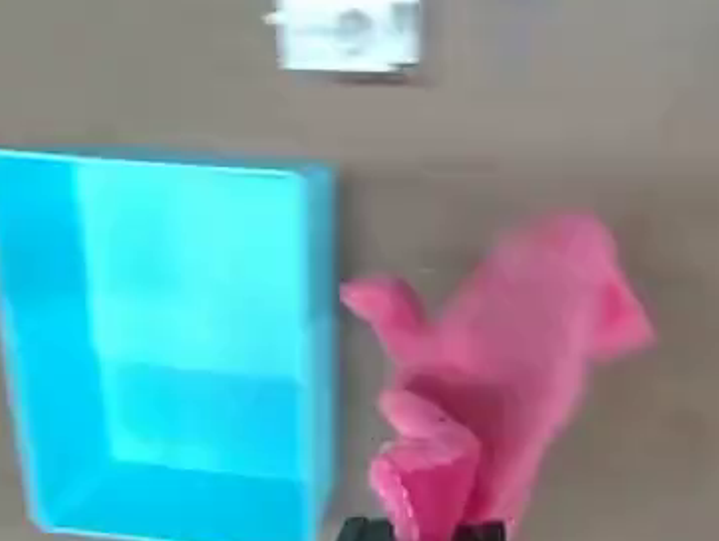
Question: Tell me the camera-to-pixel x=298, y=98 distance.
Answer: 62.2 centimeters

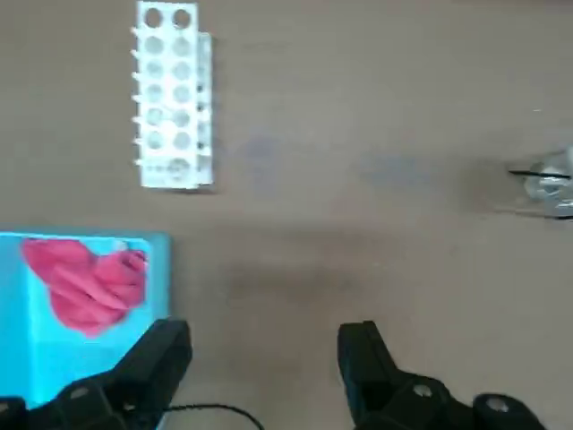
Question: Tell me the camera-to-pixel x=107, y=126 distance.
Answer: 51.6 centimeters

